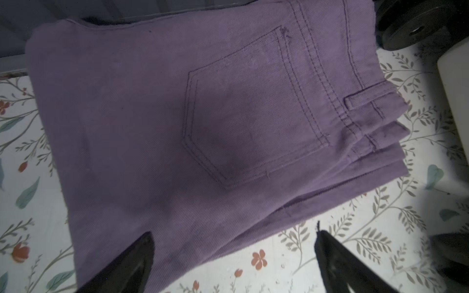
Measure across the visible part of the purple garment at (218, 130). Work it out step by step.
Actual size: about 34.1 cm
Edges: (57, 168), (395, 90)
Size in pixels = sqrt((395 - 57)^2 + (168 - 90)^2) = 347 px
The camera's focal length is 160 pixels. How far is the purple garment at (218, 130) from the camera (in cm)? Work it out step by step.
Distance from the camera = focal length * actual size / size in pixels = 160 * 34.1 / 347 = 15.7 cm
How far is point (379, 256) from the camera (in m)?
0.170
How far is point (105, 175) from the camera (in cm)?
15.2
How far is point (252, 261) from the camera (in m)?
0.164
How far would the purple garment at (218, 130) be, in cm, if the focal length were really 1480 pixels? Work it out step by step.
Distance from the camera = focal length * actual size / size in pixels = 1480 * 34.1 / 347 = 145.4 cm
